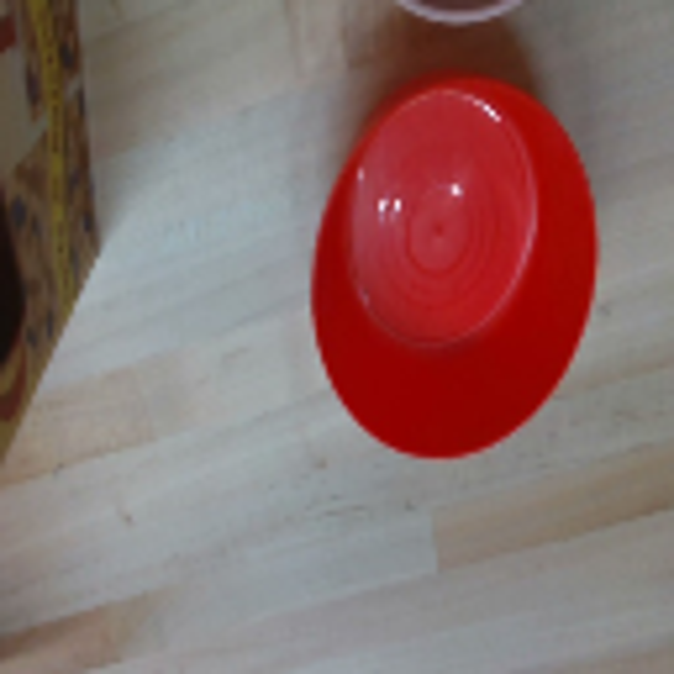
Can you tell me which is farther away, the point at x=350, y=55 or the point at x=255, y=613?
The point at x=255, y=613.

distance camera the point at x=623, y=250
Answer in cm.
About 30.0 centimetres.

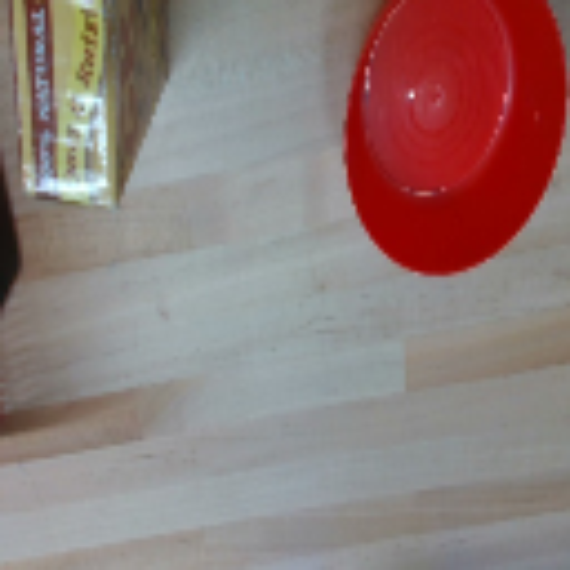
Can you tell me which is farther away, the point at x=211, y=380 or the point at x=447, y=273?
The point at x=211, y=380.

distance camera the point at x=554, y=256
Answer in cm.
About 35.4 centimetres.

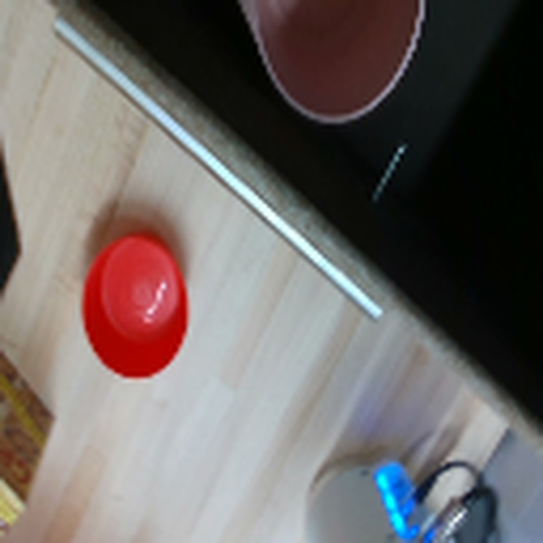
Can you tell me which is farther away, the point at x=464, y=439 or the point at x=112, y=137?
The point at x=464, y=439.

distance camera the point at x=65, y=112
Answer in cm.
About 57.1 centimetres.

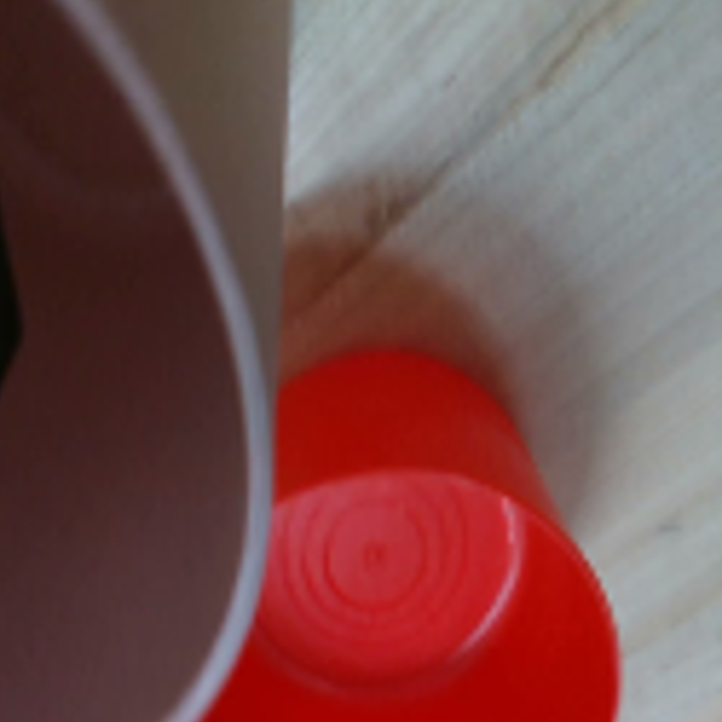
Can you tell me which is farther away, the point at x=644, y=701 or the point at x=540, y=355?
The point at x=644, y=701.

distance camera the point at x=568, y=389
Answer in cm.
About 19.3 centimetres.

